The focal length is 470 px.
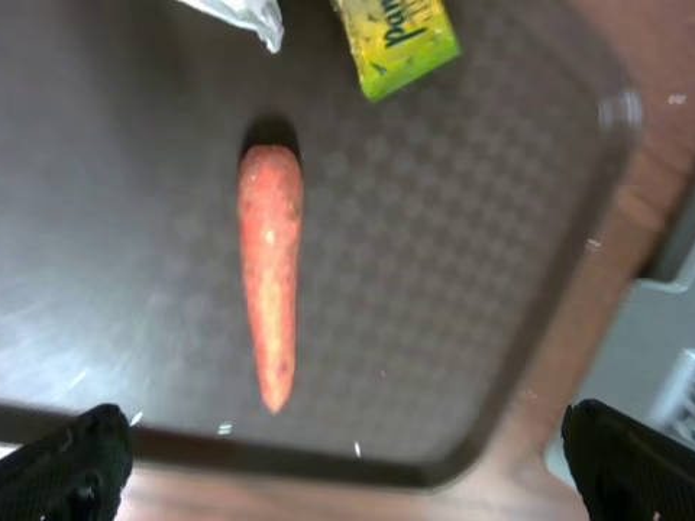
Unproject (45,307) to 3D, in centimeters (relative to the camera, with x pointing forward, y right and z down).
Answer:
(19.5, -12.7, 2.0)

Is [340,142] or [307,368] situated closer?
[340,142]

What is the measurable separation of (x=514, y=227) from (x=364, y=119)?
0.418ft

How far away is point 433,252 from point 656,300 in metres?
0.199

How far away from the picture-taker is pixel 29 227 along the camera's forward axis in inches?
7.28

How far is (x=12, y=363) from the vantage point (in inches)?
7.70

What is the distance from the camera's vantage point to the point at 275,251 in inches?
8.16

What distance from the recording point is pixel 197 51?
195 mm

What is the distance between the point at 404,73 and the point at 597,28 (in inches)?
5.57

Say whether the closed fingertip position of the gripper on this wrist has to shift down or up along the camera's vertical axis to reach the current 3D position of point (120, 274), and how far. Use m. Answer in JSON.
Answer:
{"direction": "up", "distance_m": 0.028}

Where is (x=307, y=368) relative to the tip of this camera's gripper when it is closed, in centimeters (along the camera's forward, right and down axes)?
(16.5, -2.1, 2.6)

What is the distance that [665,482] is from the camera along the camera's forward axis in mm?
64

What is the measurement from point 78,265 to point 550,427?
357 millimetres

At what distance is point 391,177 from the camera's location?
0.825 feet

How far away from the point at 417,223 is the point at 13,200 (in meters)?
0.190

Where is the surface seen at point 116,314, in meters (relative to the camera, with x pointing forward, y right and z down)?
(0.208, -0.103, 0.024)

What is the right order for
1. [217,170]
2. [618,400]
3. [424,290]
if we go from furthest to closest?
1. [618,400]
2. [424,290]
3. [217,170]

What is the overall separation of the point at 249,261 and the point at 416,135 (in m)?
0.112

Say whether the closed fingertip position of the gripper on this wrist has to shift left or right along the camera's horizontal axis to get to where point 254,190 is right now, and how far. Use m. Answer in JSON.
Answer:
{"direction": "left", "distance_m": 0.038}

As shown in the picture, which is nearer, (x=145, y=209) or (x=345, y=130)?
(x=145, y=209)

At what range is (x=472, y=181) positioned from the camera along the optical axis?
276 mm

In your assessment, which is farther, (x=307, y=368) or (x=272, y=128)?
(x=307, y=368)

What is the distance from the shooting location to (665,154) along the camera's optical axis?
1.147ft

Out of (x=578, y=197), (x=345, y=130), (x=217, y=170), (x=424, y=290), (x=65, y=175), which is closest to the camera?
(x=65, y=175)

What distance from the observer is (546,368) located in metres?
0.354

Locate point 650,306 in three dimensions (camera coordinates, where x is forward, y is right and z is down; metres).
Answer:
(0.353, 0.228, 0.034)

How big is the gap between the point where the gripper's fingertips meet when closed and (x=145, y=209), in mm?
148
